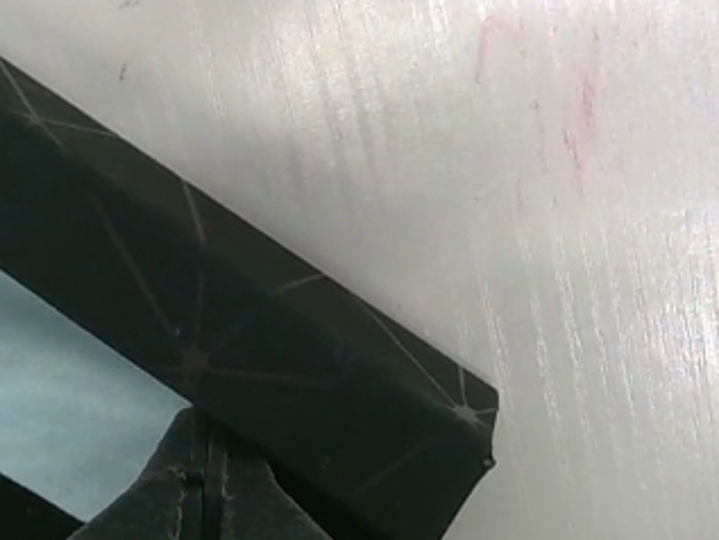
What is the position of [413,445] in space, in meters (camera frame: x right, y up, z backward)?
(0.007, -0.023, -0.118)

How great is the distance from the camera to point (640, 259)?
0.450 ft

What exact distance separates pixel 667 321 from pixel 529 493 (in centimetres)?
3.5

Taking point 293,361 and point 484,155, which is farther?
point 484,155

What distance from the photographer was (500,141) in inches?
5.43

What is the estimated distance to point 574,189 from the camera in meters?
0.137

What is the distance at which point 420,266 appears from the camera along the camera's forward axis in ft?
0.472

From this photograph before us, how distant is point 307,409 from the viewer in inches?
4.66

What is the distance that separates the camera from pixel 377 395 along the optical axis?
0.119 meters

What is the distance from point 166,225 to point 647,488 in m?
0.085

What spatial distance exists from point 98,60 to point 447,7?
0.190 feet

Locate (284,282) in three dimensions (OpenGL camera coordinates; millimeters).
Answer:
(-11, -2, -126)

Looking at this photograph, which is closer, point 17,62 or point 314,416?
point 314,416

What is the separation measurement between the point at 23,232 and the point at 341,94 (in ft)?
0.174

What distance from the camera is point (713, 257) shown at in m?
0.135

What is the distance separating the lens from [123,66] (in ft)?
0.483

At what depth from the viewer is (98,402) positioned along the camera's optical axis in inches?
5.70

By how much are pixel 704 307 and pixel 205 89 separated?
0.084 metres

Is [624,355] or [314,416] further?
[624,355]

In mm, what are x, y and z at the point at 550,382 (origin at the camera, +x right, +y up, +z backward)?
(29, -18, -143)

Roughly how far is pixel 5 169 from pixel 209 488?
54 mm
